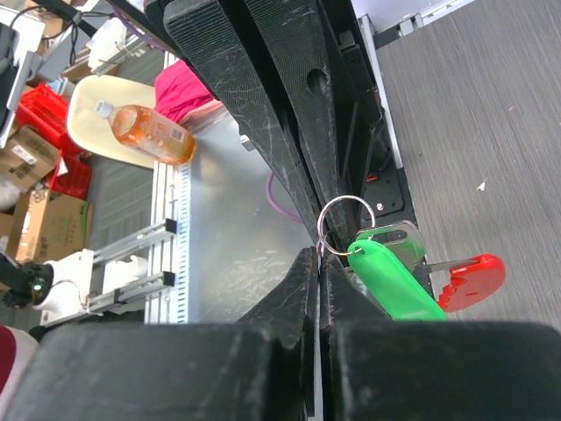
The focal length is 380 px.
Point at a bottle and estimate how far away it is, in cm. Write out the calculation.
Position in the image: (146, 133)
Edge pixels: (136, 149), (154, 110)
Size in the image = √((154 − 136)² + (149 − 110)²) = 43 px
True size ≈ 8.7 cm
Distance = focal length × true size / size in the image = 380 × 8.7 / 43 = 76.9 cm
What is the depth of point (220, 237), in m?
0.74
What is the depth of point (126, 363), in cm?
3.3
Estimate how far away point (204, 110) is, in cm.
85.6
